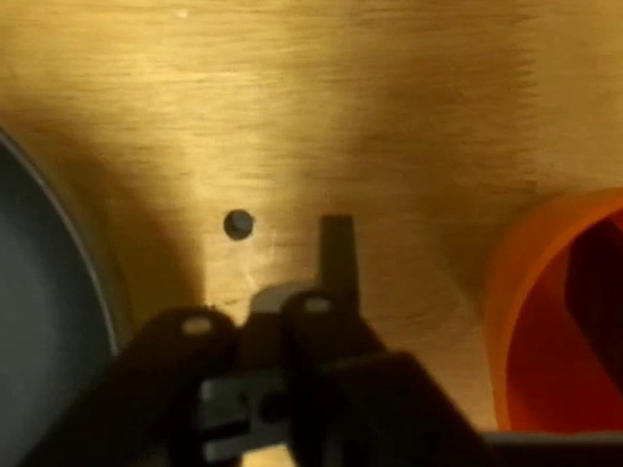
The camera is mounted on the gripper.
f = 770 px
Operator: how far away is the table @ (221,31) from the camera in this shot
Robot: 0.23 m.
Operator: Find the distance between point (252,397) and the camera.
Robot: 0.12 m.
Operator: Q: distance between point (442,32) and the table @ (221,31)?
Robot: 0.07 m.
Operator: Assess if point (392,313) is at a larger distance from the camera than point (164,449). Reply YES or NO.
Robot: YES.
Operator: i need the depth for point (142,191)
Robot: 0.24 m.
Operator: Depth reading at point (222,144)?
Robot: 0.24 m.
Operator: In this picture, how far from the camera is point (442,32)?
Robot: 0.23 m.
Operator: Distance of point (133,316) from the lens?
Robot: 0.25 m.
